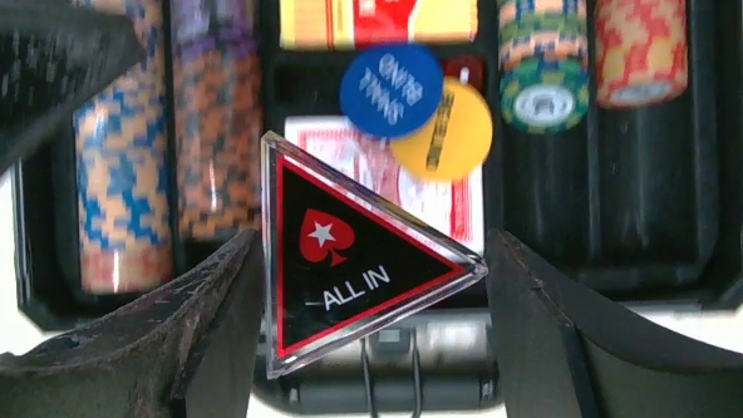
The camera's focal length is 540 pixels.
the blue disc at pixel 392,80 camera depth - 25 centimeters
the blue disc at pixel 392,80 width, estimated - 5 centimeters
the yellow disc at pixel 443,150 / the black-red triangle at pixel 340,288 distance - 12 centimeters
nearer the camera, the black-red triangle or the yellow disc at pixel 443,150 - The black-red triangle
